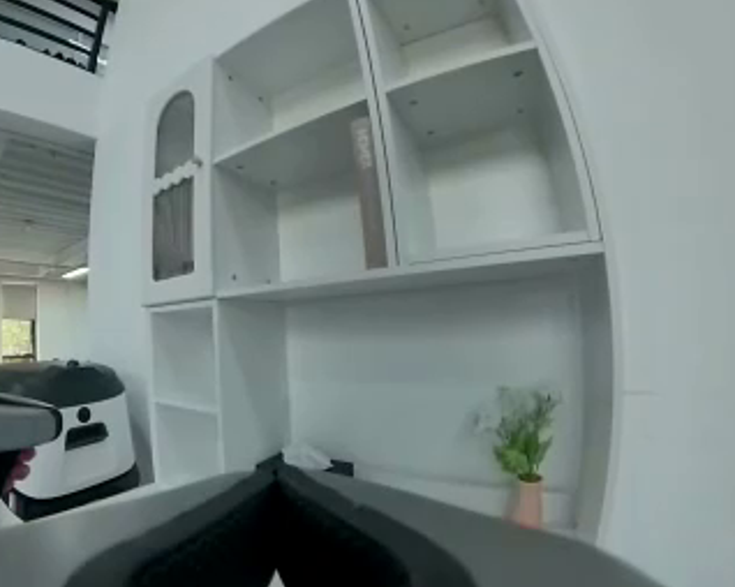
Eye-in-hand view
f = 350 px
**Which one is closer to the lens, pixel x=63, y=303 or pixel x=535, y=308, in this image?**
pixel x=535, y=308

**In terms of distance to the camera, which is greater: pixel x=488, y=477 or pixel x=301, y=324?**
pixel x=301, y=324

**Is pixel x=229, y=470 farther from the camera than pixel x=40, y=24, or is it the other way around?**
pixel x=40, y=24

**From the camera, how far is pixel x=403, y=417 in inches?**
30.1

